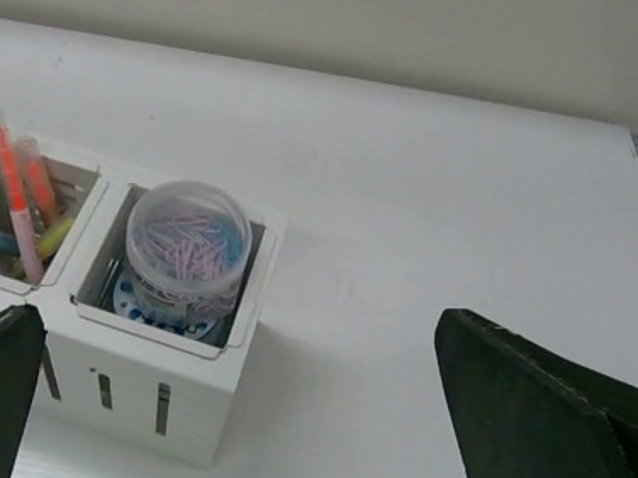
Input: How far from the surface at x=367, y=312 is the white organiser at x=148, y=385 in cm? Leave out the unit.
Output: 20.7
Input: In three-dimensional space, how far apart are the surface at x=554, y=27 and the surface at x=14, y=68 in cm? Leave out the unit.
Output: 45.7
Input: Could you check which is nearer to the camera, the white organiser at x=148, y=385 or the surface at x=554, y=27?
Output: white organiser at x=148, y=385
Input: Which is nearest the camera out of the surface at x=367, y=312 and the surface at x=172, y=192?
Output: surface at x=172, y=192
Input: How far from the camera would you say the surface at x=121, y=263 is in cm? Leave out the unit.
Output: 33.8
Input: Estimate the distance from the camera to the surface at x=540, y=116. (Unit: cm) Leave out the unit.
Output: 64.4
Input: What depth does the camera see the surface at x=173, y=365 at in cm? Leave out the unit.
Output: 29.1
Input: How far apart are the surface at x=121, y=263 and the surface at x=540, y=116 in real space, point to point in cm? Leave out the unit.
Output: 45.1
